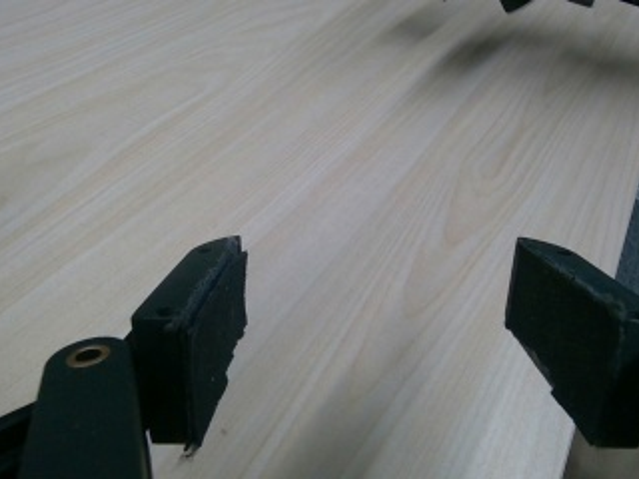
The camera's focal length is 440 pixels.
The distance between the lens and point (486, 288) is 0.18 m.
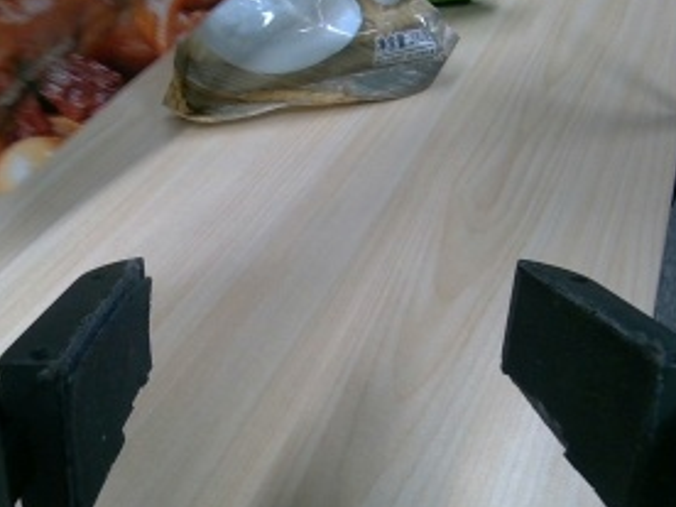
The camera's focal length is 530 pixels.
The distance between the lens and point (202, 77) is 0.23 m.
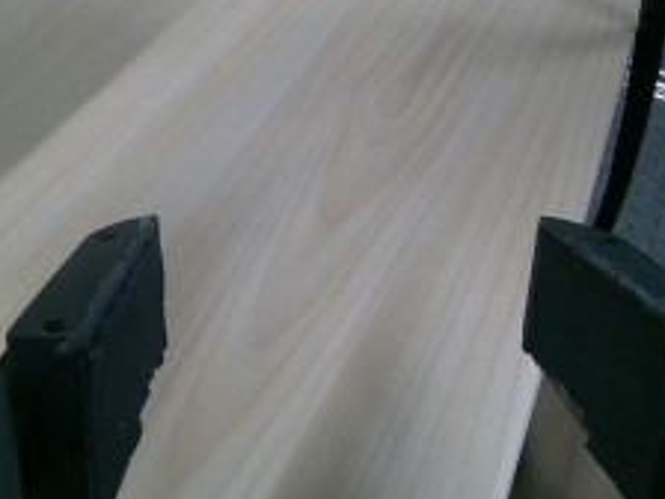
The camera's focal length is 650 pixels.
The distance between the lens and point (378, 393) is 0.16 m.
